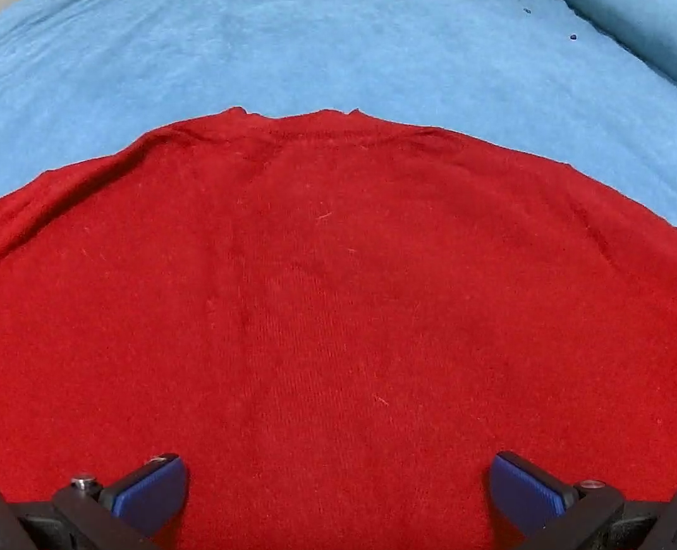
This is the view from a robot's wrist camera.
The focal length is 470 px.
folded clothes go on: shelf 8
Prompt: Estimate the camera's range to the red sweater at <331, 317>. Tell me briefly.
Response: It's roughly 17.5 cm from the lens.

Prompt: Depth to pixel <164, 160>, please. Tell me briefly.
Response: Maybe 24.5 cm.

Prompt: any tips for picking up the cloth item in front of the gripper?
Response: pinch an edge and lift gently

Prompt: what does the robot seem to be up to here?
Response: it looks like it's getting ready to fold or straighten a piece of clothing laid out flat.

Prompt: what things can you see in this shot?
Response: red garment, light blue fabric, two gripper fingers

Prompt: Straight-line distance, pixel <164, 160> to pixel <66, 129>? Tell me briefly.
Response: About 11.1 cm, straight-line.

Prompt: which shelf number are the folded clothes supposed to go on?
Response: folded clothes go on shelf 8.

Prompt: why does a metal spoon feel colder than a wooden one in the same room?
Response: metal conducts heat away from your hand faster than wood does.

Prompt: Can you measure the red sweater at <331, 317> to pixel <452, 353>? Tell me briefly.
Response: I get 4.6 cm.

